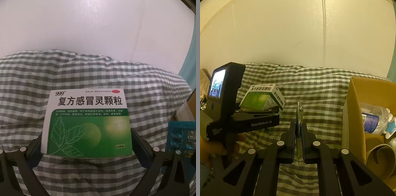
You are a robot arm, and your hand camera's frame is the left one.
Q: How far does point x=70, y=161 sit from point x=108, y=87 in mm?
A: 158 millimeters
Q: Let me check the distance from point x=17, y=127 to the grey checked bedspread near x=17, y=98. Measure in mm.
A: 58 millimeters
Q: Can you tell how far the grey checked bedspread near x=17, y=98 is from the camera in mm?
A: 131 millimeters
